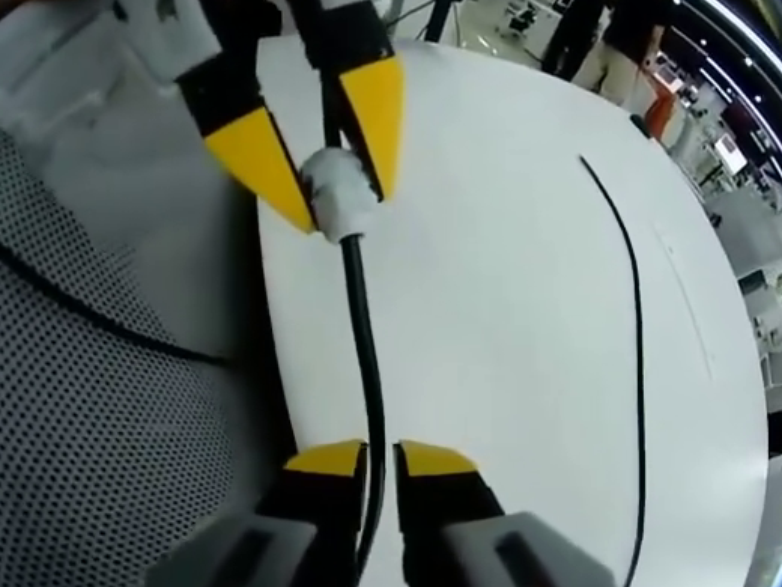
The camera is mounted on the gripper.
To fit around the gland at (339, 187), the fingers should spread 21 mm.
